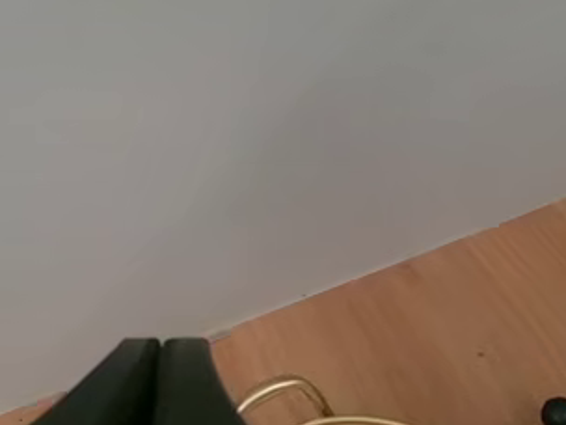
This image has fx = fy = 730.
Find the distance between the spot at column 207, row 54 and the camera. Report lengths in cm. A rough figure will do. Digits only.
34
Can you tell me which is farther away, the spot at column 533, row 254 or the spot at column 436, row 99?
spot at column 533, row 254
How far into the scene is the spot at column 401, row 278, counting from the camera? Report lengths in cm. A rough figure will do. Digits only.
53
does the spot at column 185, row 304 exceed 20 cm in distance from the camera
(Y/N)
Y
